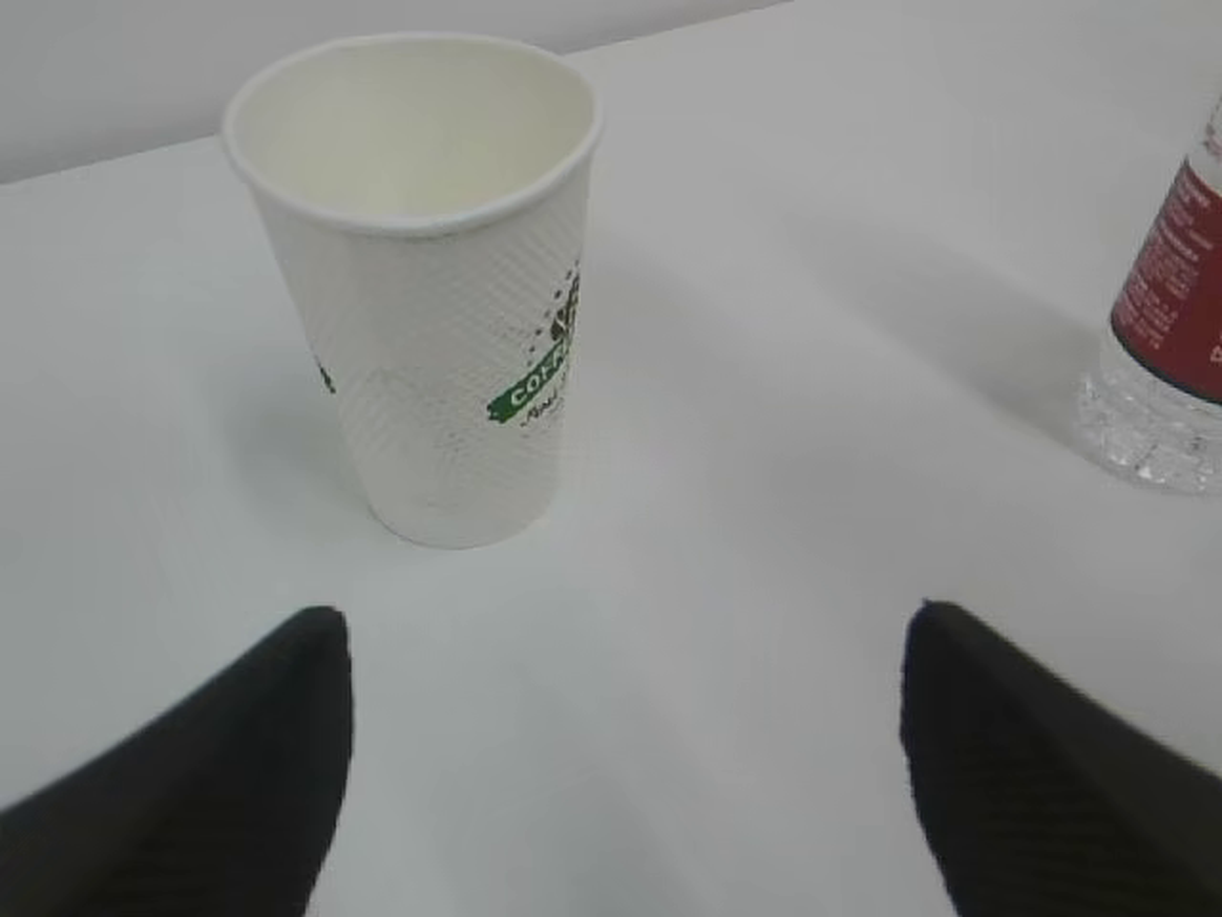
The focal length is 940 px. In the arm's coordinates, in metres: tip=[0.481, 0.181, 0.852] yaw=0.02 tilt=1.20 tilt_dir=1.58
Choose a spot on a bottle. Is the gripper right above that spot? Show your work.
Bottle: at (1152, 392)
Going straight down, the gripper lands: below the picture
Gap right in the picture ≈ 0.150 m
Gap up in the picture ≈ 0.140 m
Picture right, in the arm's axes = (cos(yaw), sin(yaw)) = (cos(0.02), sin(0.02)) = (1.000, 0.020)
Picture up, in the arm's axes = (-sin(yaw), cos(yaw)) = (-0.020, 1.000)
Move = gap right · picture right + gap up · picture up = 0.150 · (1.000, 0.020) + 0.140 · (-0.020, 1.000) = (0.147, 0.143) m
Target = tip + move = (0.481, 0.181) + (0.147, 0.143) = (0.628, 0.324) m
Length of the move = √(0.147² + 0.143²) = 0.205 m
Lined up (within 0.02 m)? 0.205 ≥ 0.02, so no
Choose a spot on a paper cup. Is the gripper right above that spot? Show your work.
Paper cup: at (413, 167)
Going straight down, the gripper lands: below the picture
Gap right in the picture ≈ -0.058 m
Gap up in the picture ≈ 0.170 m
Picture right, in the arm's axes = (cos(yaw), sin(yaw)) = (cos(0.02), sin(0.02)) = (1.000, 0.020)
Picture up, in the arm's axes = (-sin(yaw), cos(yaw)) = (-0.020, 1.000)
Move = gap right · picture right + gap up · picture up = -0.058 · (1.000, 0.020) + 0.170 · (-0.020, 1.000) = (-0.061, 0.169) m
Target = tip + move = (0.481, 0.181) + (-0.061, 0.169) = (0.420, 0.350) m
Length of the move = √((-0.061)² + 0.169²) = 0.180 m
Lined up (within 0.02 m)? 0.180 ≥ 0.02, so no
